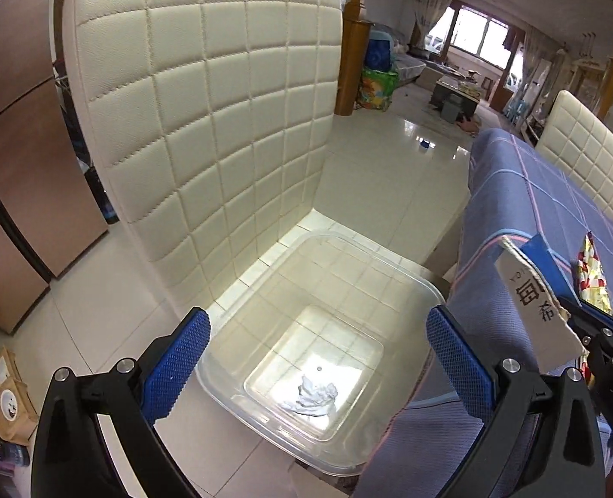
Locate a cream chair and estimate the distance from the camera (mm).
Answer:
(216,126), 261 mm

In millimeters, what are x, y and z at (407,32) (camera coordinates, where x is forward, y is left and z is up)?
(3843, -2051, 4512)

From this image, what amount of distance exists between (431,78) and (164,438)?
502.0 centimetres

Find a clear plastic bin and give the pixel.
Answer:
[362,263]

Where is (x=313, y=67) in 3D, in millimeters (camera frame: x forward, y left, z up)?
(325, -8, 267)

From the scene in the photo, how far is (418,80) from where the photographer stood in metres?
3.423

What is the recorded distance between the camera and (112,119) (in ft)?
0.499

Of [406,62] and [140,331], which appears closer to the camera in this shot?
[140,331]

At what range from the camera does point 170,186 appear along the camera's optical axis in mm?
244

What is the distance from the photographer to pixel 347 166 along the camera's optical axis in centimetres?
159.9

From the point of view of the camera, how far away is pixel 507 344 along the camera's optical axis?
0.136 metres

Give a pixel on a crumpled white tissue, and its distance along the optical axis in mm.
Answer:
(315, 396), 352 mm

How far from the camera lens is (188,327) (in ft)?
0.297

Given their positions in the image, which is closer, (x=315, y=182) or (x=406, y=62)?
(x=315, y=182)

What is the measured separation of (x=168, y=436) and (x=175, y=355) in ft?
2.862

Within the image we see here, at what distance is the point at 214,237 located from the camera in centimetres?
35.9

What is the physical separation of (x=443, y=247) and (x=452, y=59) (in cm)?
580.4

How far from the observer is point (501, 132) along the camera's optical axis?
430 mm

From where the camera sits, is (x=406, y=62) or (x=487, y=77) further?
(x=487, y=77)

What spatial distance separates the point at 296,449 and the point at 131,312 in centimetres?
94.7
